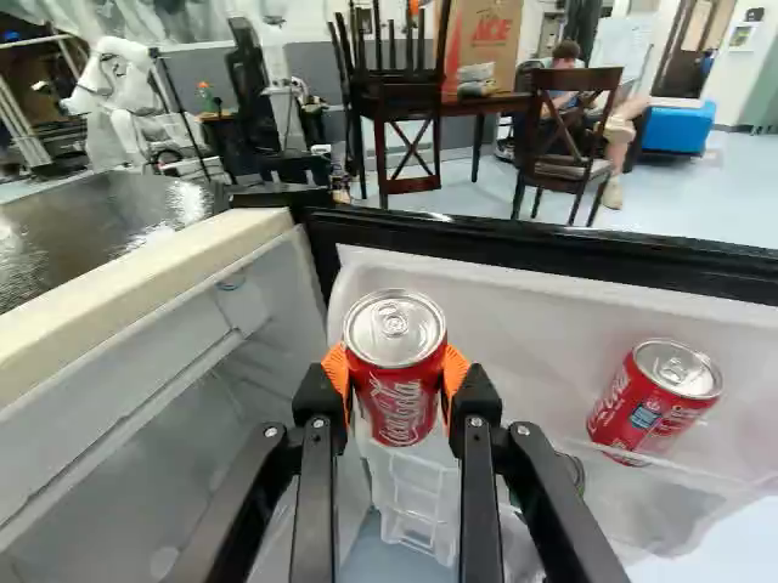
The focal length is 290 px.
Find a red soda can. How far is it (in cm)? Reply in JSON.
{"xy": [395, 327], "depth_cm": 16.0}
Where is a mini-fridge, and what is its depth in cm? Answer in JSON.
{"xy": [536, 288], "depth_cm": 22.1}
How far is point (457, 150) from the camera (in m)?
3.536
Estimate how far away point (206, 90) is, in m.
2.357
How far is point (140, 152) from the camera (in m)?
1.786
